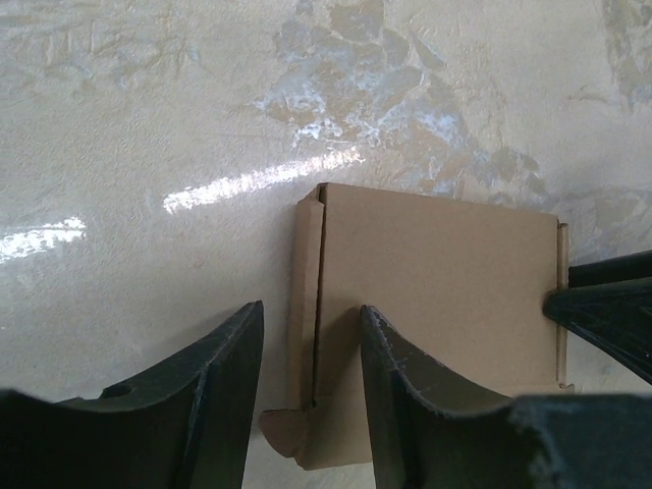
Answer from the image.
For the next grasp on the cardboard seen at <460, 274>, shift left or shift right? Right.
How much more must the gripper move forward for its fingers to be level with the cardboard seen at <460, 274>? ~23 mm.
